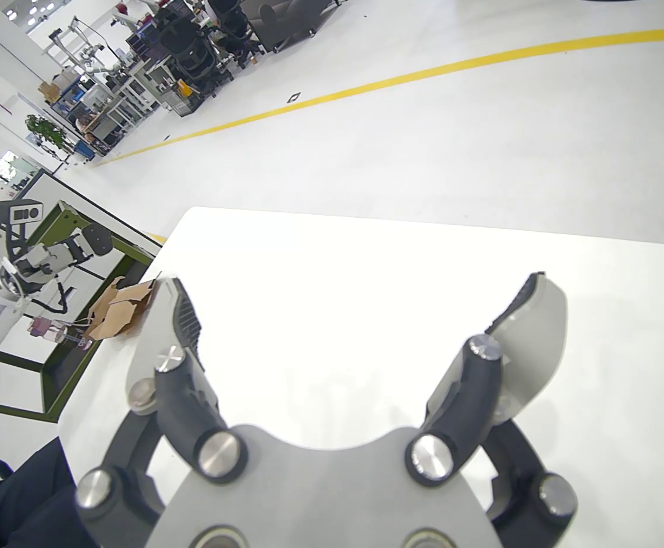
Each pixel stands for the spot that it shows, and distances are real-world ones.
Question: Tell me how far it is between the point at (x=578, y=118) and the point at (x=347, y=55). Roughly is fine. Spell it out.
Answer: seven feet

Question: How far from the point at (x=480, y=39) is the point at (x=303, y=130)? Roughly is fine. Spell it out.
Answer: four feet

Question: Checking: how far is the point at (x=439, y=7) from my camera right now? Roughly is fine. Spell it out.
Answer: six feet

